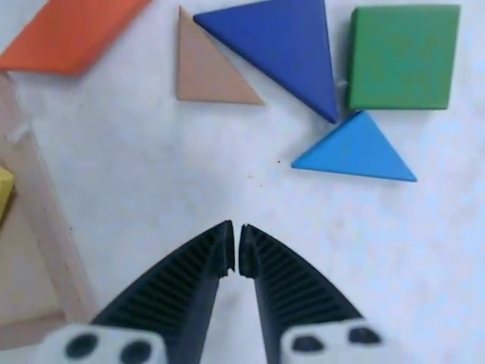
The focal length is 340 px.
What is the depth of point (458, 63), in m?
0.129
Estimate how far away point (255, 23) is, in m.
0.125
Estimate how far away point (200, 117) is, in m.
0.140
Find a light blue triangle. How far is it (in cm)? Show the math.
Location: (357, 152)
Opposite edges: (353, 174), (360, 112)
Span in the image = √((360 - 353)² + (174 - 112)²) = 62 px
Physical span ≈ 2.4 cm
Distance = focal length · physical span / span in the image = 340 · 2.4 / 62 = 13.2 cm
